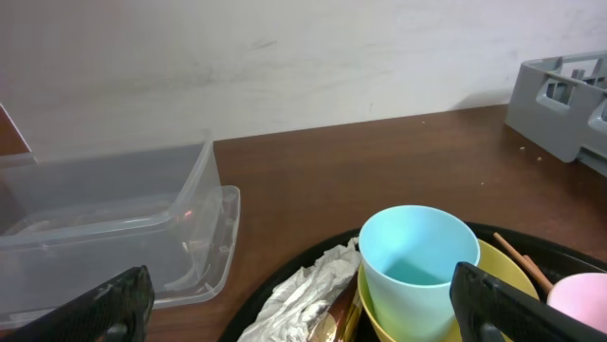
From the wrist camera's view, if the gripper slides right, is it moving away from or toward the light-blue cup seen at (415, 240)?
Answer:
Toward
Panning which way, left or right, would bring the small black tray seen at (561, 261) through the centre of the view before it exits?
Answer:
Right
